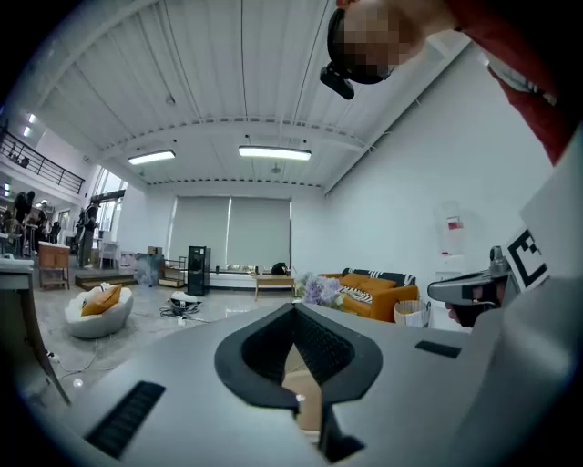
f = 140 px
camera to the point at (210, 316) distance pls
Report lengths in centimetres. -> 160.7 cm
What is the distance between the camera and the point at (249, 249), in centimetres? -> 348.8 cm
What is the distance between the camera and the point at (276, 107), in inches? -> 58.5 in
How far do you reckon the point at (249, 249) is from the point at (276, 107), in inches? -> 120.8 in
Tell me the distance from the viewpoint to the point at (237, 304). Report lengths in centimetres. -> 218.5 cm
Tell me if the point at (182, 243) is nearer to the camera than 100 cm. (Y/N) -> N
